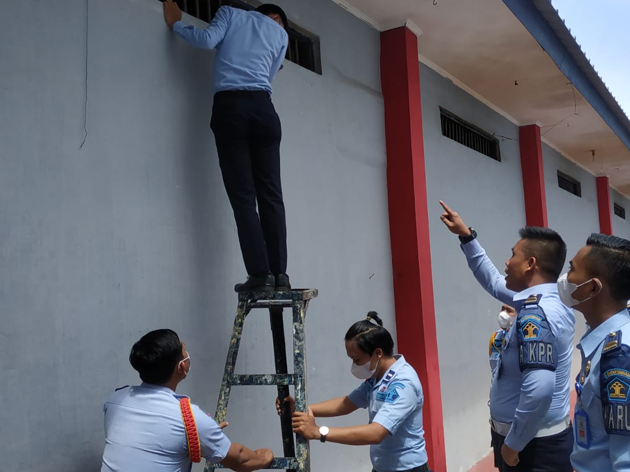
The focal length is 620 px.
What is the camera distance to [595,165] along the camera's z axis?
11.4 meters

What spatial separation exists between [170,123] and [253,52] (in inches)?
21.0

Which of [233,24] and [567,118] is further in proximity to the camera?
[567,118]

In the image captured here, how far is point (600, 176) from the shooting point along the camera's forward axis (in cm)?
1248

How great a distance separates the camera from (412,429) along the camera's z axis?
9.29 feet

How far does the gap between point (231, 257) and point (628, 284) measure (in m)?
1.90

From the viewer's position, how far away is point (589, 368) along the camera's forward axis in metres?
2.13

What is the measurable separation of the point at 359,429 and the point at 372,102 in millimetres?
2864

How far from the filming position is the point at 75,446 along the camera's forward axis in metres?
2.41

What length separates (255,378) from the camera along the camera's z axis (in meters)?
2.64

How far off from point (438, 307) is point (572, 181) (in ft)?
21.5

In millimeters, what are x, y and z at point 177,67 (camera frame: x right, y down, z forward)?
(-686, -838, 3079)

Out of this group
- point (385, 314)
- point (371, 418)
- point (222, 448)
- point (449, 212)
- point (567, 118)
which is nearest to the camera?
point (222, 448)

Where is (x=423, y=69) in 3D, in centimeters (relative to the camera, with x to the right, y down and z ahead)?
(101, -156, 577)

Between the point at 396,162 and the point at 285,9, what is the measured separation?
1487 millimetres

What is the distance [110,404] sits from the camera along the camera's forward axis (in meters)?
2.29

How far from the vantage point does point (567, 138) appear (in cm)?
913

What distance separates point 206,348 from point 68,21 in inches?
63.4

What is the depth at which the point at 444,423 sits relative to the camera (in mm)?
5306

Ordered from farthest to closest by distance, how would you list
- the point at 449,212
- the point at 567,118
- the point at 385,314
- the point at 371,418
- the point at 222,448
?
the point at 567,118
the point at 385,314
the point at 449,212
the point at 371,418
the point at 222,448

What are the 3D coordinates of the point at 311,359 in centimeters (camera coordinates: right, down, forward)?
(-2, 74, 377)
